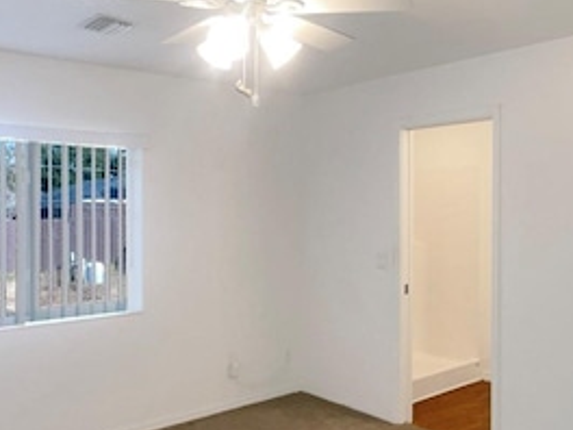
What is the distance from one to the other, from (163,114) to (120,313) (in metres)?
1.41

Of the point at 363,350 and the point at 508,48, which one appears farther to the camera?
the point at 363,350

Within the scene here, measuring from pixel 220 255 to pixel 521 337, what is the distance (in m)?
2.45

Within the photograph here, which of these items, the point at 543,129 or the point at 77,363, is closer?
the point at 543,129

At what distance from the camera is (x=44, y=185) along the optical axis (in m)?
4.32

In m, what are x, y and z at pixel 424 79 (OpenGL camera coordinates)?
(0.93, 0.88, -4.07)

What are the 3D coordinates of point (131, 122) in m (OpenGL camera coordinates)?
(-0.96, 0.57, -4.55)

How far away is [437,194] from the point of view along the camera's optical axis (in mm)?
5568

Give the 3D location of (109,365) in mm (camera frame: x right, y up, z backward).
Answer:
(-1140, -1046, -4403)

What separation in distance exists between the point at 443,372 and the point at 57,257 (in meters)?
3.04

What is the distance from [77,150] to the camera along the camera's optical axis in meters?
4.46

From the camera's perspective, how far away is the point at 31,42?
395 centimetres

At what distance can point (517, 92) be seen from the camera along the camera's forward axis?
134 inches

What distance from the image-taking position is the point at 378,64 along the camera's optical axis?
158 inches

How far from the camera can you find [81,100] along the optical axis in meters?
4.40

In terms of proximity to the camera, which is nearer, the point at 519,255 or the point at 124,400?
the point at 519,255

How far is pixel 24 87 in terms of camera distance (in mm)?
4216

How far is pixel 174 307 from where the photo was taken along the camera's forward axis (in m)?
4.66

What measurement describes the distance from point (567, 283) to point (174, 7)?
7.79 feet

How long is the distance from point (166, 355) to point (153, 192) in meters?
1.15

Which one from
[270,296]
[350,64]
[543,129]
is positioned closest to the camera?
[543,129]

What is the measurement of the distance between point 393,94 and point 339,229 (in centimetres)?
112

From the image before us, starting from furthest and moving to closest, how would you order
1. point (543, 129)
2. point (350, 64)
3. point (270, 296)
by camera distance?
1. point (270, 296)
2. point (350, 64)
3. point (543, 129)
